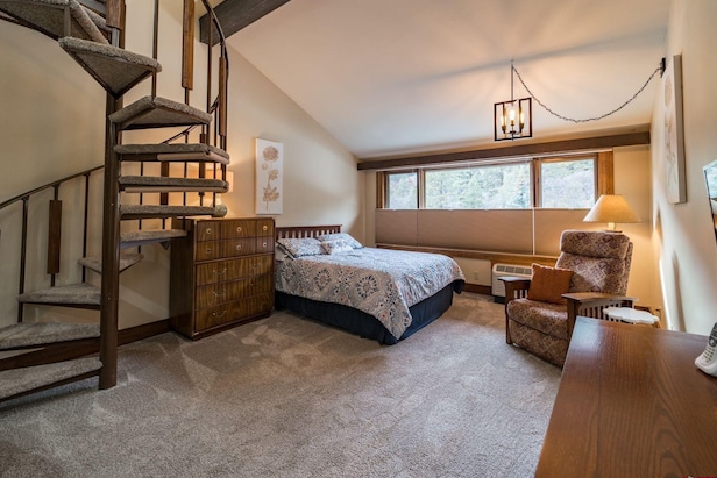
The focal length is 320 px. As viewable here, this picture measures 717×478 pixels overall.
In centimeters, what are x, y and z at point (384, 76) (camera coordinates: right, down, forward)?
(32, -198, 392)

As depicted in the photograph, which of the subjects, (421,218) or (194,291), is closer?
(194,291)

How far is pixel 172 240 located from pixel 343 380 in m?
2.37

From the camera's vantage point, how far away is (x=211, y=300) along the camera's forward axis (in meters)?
3.32

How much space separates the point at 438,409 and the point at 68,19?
3007 mm

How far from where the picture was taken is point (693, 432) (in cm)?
73

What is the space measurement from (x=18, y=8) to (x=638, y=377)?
316cm

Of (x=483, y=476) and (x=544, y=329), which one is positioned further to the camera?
(x=544, y=329)

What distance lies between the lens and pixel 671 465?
2.08 feet

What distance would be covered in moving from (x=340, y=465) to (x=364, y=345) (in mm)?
1499

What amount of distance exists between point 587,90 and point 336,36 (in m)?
2.77

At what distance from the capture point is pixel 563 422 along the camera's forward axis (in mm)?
769

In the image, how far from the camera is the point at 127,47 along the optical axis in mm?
3079

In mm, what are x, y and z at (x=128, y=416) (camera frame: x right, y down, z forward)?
(-1426, 1103, 2004)

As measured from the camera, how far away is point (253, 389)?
232 cm

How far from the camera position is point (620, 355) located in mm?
1151

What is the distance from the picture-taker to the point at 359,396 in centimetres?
224

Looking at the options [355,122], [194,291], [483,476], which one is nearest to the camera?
[483,476]

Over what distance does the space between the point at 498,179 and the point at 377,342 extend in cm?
332

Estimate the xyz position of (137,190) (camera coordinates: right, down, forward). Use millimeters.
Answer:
(-1724, -382, 2519)

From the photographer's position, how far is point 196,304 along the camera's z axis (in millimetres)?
3193

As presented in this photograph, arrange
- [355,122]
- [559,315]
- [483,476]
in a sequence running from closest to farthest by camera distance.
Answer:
[483,476] < [559,315] < [355,122]

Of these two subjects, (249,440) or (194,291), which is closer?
(249,440)
